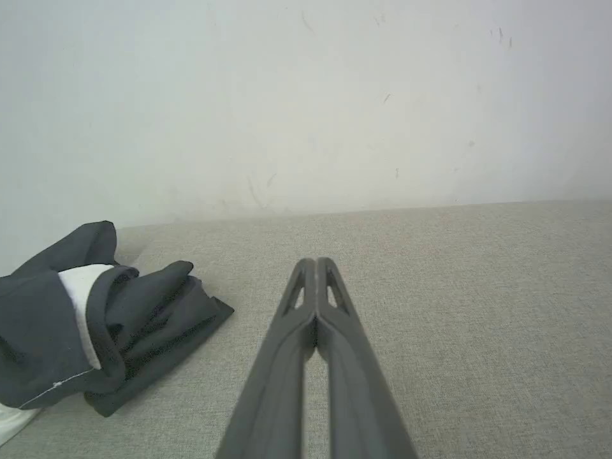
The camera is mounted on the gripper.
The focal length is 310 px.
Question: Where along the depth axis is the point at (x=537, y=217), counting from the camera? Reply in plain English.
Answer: The point at (x=537, y=217) lies at roughly 38.7 cm from the camera.

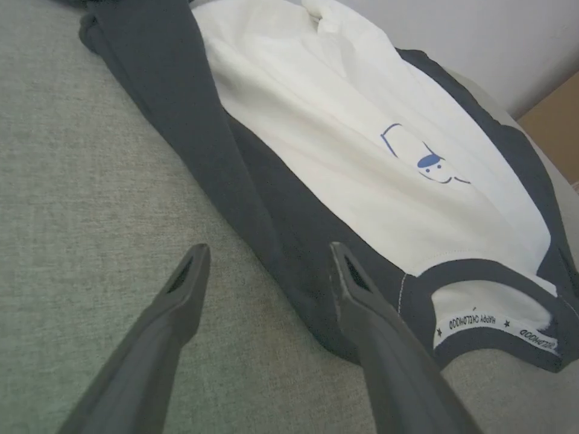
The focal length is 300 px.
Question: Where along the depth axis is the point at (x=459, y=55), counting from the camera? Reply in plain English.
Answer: The point at (x=459, y=55) lies at roughly 70.2 cm from the camera.

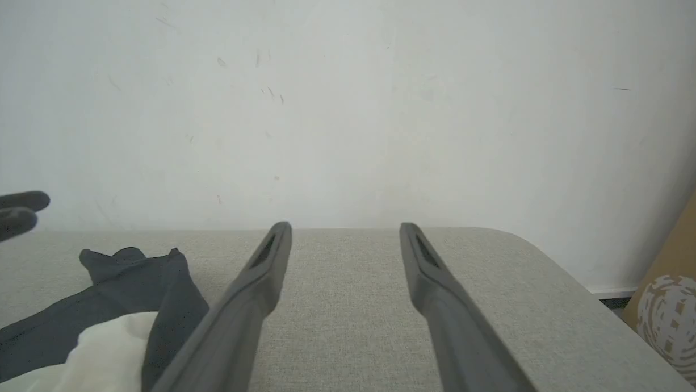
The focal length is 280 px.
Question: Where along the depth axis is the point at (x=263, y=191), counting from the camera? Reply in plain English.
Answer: The point at (x=263, y=191) lies at roughly 58.9 cm from the camera.

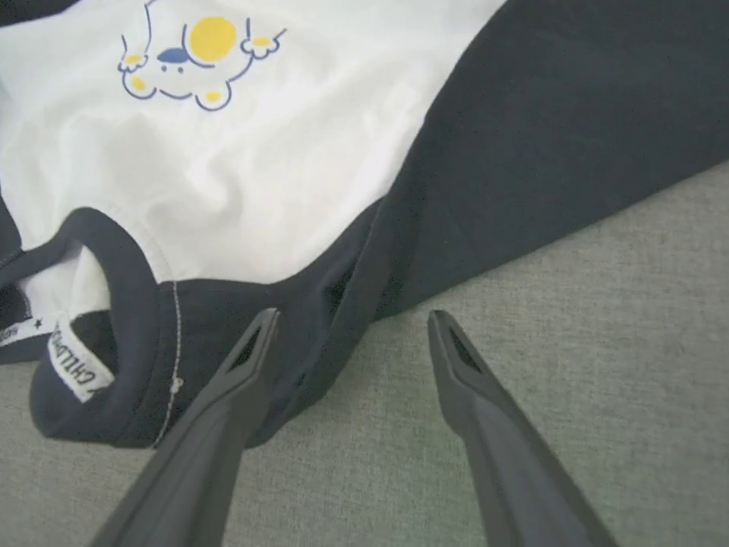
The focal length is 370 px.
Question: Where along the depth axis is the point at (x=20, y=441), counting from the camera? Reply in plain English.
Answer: The point at (x=20, y=441) lies at roughly 15.7 cm from the camera.

